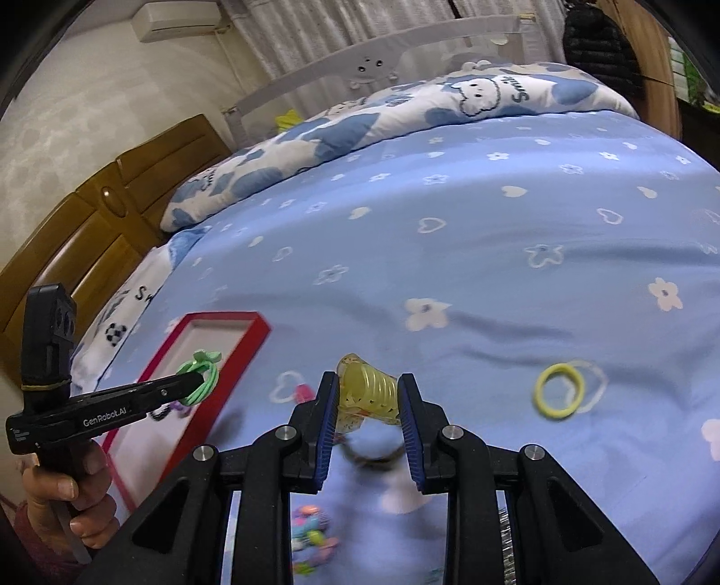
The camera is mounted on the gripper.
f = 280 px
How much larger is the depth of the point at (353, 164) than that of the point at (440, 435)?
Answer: ~60.5cm
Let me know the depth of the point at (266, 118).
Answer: ~133.4cm
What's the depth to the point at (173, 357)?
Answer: ~37.3cm
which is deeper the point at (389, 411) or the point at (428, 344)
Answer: the point at (428, 344)
